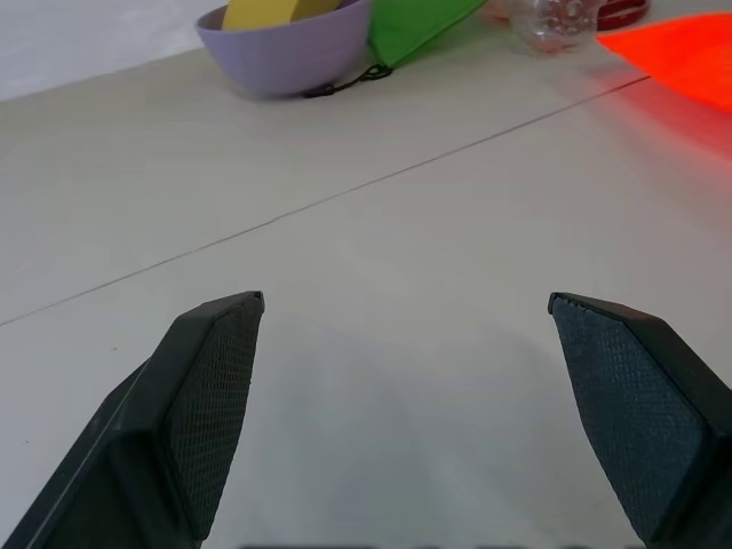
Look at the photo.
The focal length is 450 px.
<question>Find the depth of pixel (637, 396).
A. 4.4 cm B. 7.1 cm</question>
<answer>B.</answer>
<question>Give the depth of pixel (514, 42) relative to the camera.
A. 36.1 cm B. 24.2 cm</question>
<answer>A.</answer>
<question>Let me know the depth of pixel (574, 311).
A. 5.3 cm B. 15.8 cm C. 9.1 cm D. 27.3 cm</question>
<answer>C.</answer>
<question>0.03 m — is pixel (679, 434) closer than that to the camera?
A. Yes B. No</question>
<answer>B.</answer>
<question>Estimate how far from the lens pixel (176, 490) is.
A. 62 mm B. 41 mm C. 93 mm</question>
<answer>A.</answer>
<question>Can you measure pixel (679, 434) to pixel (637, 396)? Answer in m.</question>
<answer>0.010 m.</answer>
